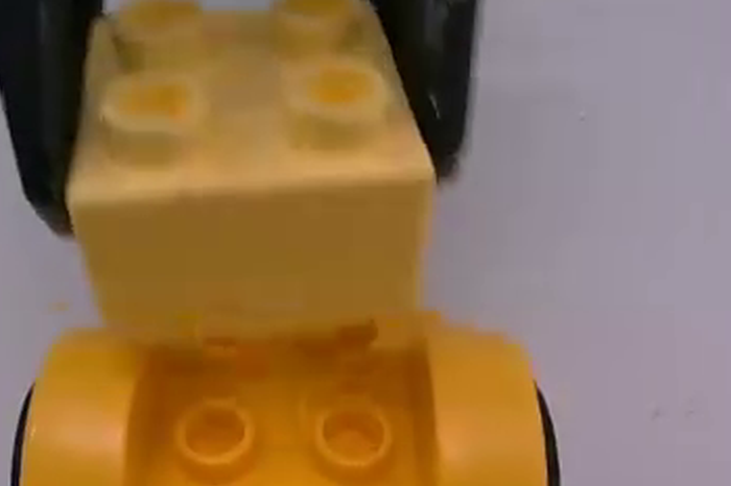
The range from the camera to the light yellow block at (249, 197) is 0.074m.
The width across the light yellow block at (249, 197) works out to 0.032m.
